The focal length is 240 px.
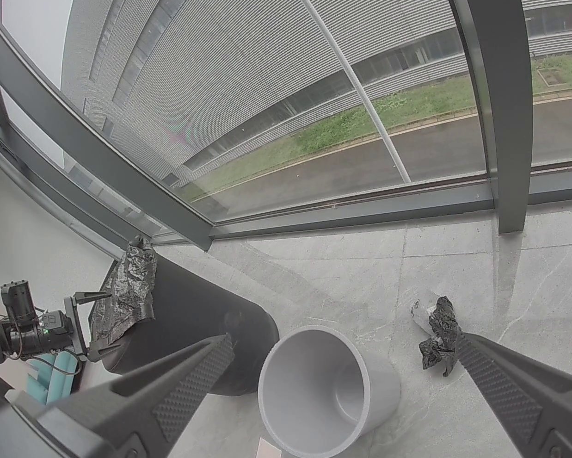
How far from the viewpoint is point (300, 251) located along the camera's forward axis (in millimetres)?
908

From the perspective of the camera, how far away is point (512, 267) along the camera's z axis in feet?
1.274

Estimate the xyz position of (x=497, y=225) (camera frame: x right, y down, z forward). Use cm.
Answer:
(51.8, -0.4, 45.1)

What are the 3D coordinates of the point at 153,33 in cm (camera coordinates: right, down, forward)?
(-36.5, -47.9, 48.1)

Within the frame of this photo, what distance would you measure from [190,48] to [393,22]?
18.45 inches

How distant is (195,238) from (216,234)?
13.4 cm

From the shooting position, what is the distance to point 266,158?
77.4 centimetres

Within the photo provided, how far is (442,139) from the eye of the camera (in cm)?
47.2

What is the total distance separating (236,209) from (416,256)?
0.870 metres

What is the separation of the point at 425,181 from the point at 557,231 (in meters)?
0.380

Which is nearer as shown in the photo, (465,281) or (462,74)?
(462,74)

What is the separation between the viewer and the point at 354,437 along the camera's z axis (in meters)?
0.279

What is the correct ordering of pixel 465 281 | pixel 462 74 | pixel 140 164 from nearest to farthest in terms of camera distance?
pixel 462 74, pixel 465 281, pixel 140 164

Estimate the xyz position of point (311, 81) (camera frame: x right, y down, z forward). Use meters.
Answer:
(0.045, -0.324, 0.479)

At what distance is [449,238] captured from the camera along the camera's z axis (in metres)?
0.535

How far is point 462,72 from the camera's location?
0.320 meters

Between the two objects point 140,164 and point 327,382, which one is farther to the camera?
point 140,164

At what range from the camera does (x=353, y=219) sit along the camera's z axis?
76.6cm

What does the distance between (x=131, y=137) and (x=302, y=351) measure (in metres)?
1.053

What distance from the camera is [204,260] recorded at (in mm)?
1433

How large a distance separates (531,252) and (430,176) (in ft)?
1.100

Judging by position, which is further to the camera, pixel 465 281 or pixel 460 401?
pixel 465 281

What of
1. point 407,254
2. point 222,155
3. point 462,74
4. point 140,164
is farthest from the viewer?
point 140,164
